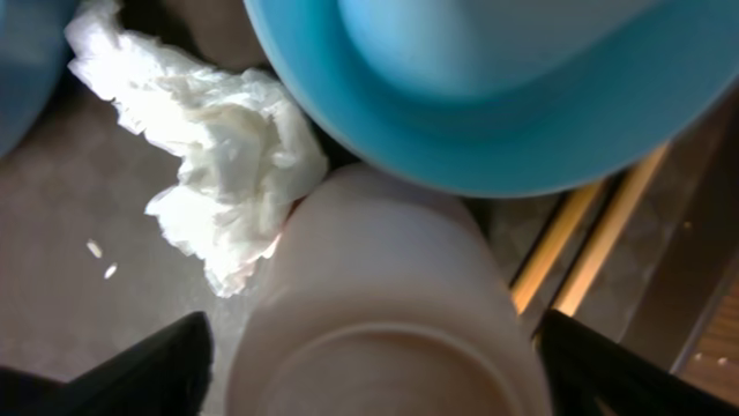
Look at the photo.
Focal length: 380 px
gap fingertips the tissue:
0.08 m.
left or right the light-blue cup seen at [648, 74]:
Right.
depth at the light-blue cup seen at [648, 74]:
0.10 m.
